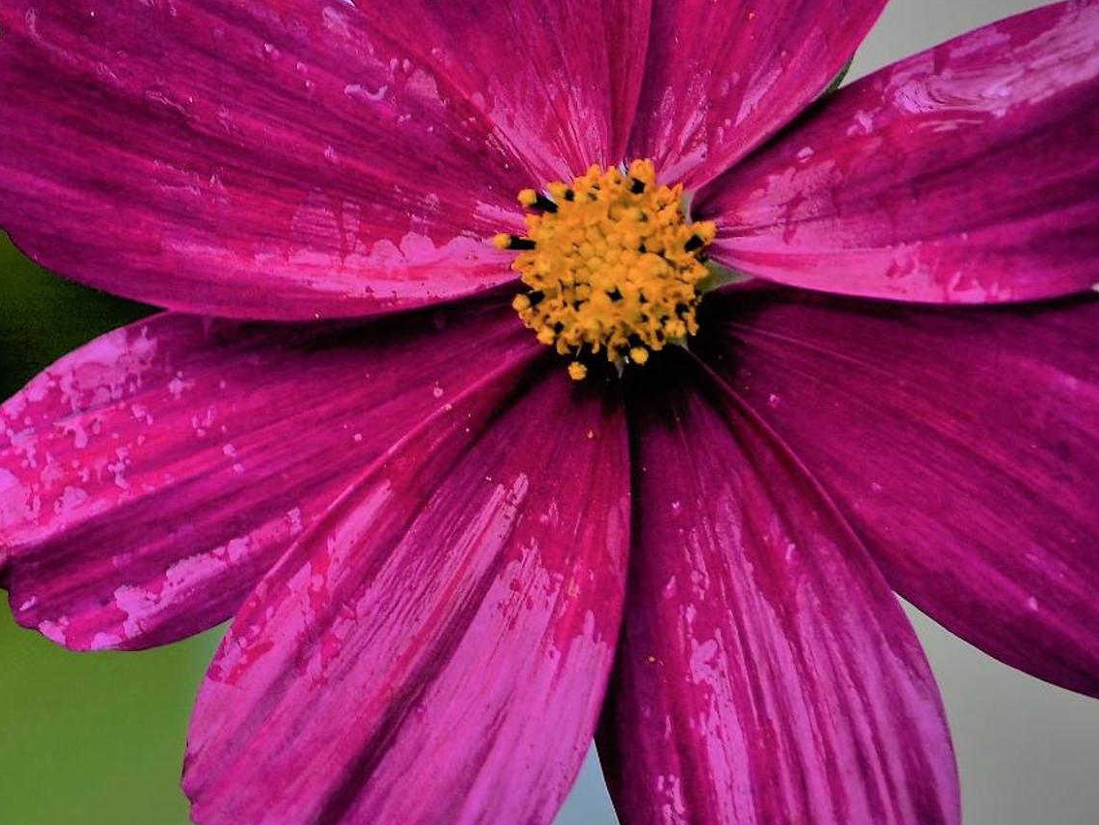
The yellow flower center seen at (609, 266) is roughly 11 millimetres across.
